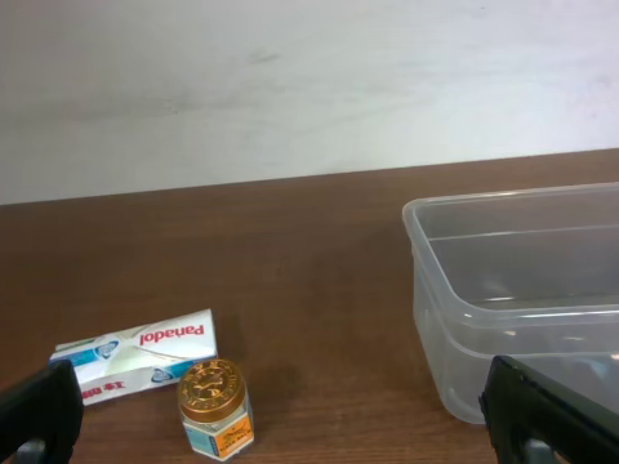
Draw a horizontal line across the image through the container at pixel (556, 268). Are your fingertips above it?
no
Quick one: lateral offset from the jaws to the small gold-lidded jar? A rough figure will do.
4 cm to the left
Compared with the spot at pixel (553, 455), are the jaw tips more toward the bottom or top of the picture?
top
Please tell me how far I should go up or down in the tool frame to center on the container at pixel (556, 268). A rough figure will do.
10 cm down
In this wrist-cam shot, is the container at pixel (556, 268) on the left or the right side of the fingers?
right
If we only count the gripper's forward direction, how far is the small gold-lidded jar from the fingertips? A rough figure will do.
~10 cm
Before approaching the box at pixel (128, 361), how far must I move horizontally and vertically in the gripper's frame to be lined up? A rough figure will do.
11 cm to the left, 14 cm down
